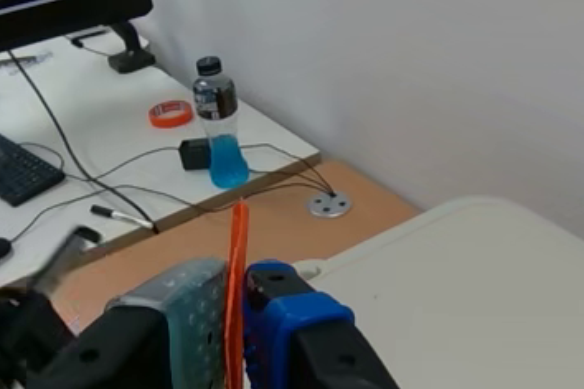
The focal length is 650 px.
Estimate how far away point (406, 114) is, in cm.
97.0
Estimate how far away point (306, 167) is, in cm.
119.5
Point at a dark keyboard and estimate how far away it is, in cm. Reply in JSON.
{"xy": [23, 175], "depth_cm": 123.4}
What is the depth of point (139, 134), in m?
1.343
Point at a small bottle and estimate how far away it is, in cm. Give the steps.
Pixel: (215, 88)
Edges: (209, 56), (229, 187)
Apparent size = √((229 - 209)² + (187 - 56)²) = 133 px
Physical size ≈ 23.1 cm
Depth = focal length × physical size / apparent size = 650 × 23.1 / 133 = 112.9 cm
